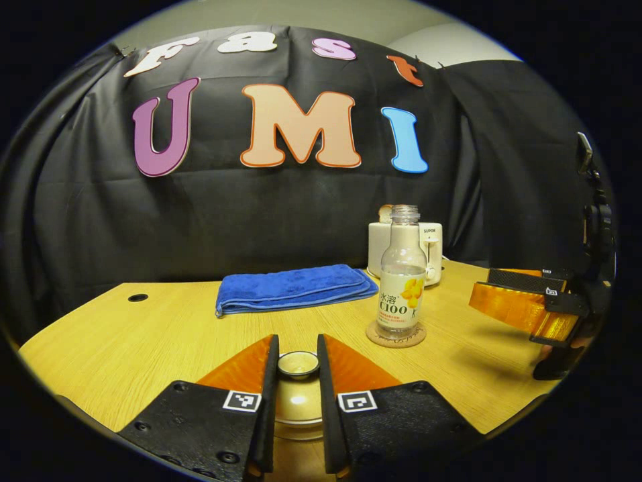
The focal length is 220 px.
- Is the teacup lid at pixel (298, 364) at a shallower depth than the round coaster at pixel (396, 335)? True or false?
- True
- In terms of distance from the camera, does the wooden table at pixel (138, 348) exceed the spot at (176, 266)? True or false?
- False
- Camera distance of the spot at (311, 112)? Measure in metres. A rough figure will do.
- Around 0.53 metres
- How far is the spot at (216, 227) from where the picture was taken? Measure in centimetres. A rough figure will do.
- Around 52 centimetres
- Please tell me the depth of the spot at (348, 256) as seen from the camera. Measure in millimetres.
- Around 630 millimetres
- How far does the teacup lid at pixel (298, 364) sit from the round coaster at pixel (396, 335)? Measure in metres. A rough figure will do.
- Around 0.18 metres
